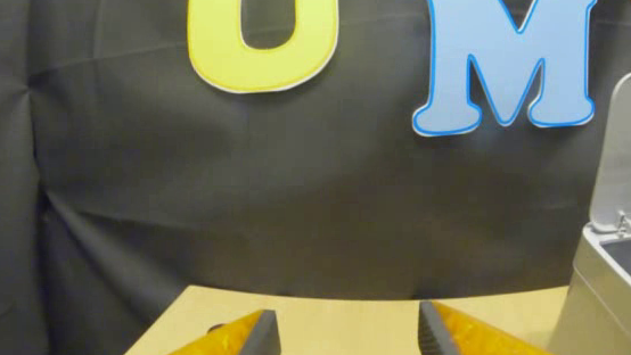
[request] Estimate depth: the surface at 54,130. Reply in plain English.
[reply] In this image, the depth of the surface at 54,130 is roughly 756 millimetres.
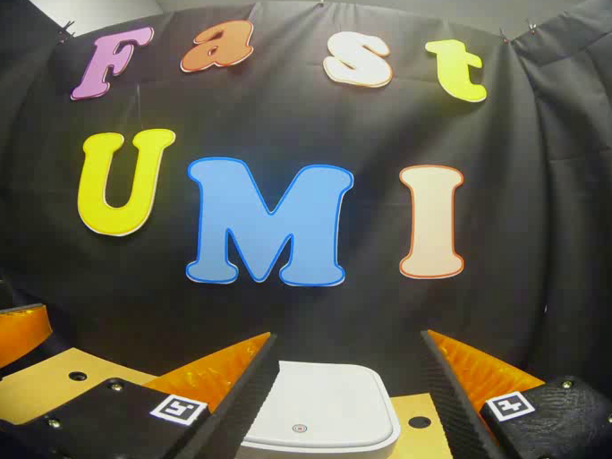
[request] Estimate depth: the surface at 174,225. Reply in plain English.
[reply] In this image, the depth of the surface at 174,225 is roughly 538 millimetres.
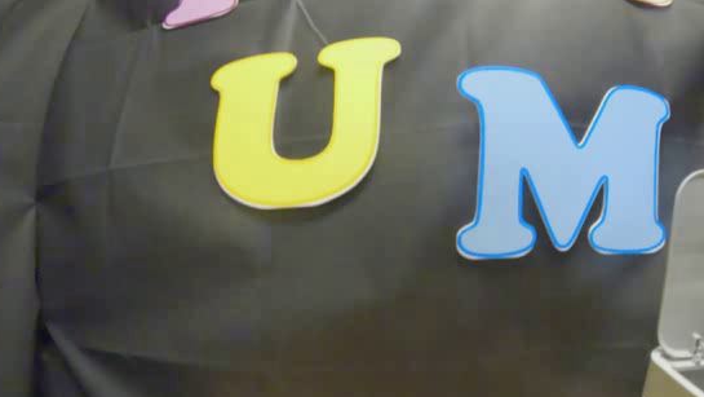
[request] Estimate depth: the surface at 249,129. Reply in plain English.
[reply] In this image, the depth of the surface at 249,129 is roughly 710 millimetres.
